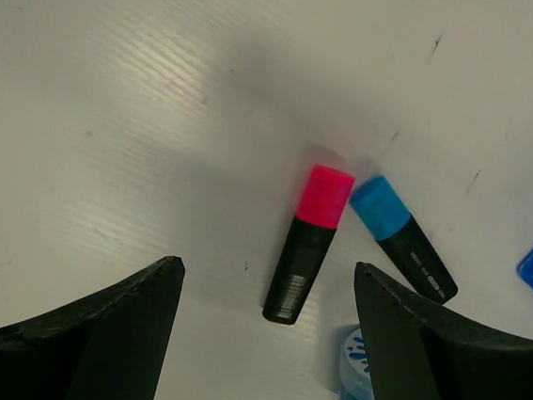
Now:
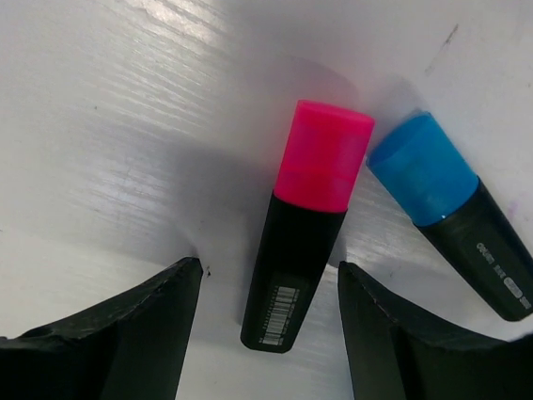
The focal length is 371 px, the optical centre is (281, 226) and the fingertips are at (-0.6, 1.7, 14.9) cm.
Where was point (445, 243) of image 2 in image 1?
[392, 251]
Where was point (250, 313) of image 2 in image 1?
[272, 294]
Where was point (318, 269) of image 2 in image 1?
[318, 264]
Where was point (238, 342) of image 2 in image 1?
[261, 315]
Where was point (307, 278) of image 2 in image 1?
[311, 269]
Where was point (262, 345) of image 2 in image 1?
[278, 318]
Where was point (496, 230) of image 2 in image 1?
[422, 245]
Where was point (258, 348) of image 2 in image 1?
[274, 320]
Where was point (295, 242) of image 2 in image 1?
[306, 245]
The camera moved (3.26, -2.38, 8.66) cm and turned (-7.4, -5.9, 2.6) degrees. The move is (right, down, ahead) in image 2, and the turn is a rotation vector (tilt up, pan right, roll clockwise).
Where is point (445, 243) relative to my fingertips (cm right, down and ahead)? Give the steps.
Match in image 1: (392, 251)
Lens distortion: small
Without the rotation = (392, 251) rotated by (7.4, 5.9, -2.6) degrees = (435, 197)
Shift in y = 197 - 243 = -46 px
Pixels from centre = 197 - 226 = -29 px
Depth = (focal length * move down - pixels from centre * move ahead) / shift = (371 * (-2.38) - (-29) * 8.66) / (-46) = (-882.98 - (-251.14)) / (-46) = -631.84 / (-46) = 13.7 cm
Right of the camera = (x - centre x) * depth / focal length = (445 - 281) * 13.7 / 371 = 6.1 cm
Down from the camera = (y - centre y) * depth / focal length = (243 - 226) * 13.7 / 371 = 0.6 cm
From the fingertips = (right, down, depth) - fingertips = (6.1, 0.6, 13.7) - (-0.6, 1.7, 14.9) = (6.7, -1.1, -1.2) cm
Between the fingers? no
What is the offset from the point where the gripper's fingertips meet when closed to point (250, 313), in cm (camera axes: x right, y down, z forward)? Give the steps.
Match in image 1: (272, 294)
Lens distortion: small
Without the rotation = (272, 294) rotated by (7.4, 5.9, -2.6) degrees = (312, 245)
Shift in y = 245 - 313 = -68 px
Pixels from centre = 245 - 226 = 19 px
Depth = (focal length * move down - pixels from centre * move ahead) / shift = (371 * (-2.38) - 19 * 8.66) / (-68) = (-882.98 - 164.54) / (-68) = -1047.52 / (-68) = 15.4 cm
Right of the camera = (x - centre x) * depth / focal length = (250 - 281) * 15.4 / 371 = -1.3 cm
Down from the camera = (y - centre y) * depth / focal length = (313 - 226) * 15.4 / 371 = 3.6 cm
From the fingertips = (right, down, depth) - fingertips = (-1.3, 3.6, 15.4) - (-0.6, 1.7, 14.9) = (-0.7, 1.9, 0.5) cm
Between the fingers? maybe
